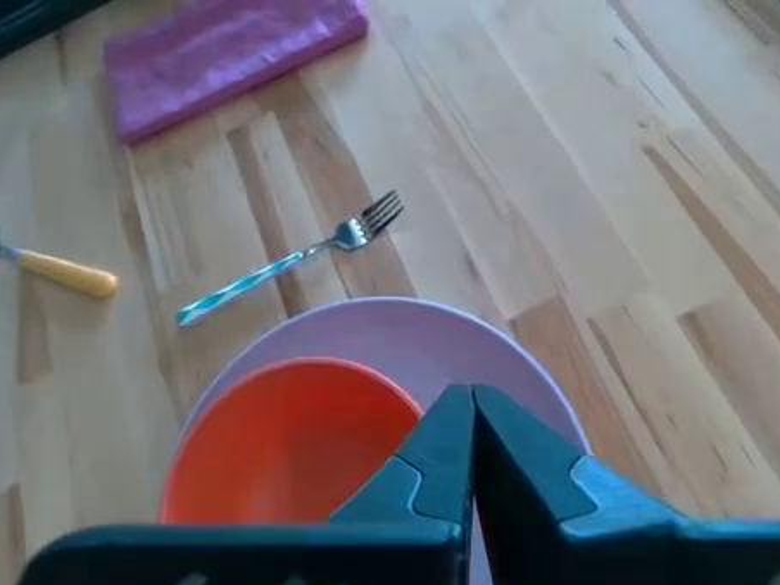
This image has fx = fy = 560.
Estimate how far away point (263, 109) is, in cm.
46.8
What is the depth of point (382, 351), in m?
0.36
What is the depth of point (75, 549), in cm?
3.6
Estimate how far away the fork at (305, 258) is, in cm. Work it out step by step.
Real size ≈ 18.3 cm
Edge pixels: (182, 327), (401, 205)
Size in pixels = √((401 - 182)² + (327 - 205)²) = 251 px
Depth = focal length × real size / size in pixels = 560 × 18.3 / 251 = 40.8 cm
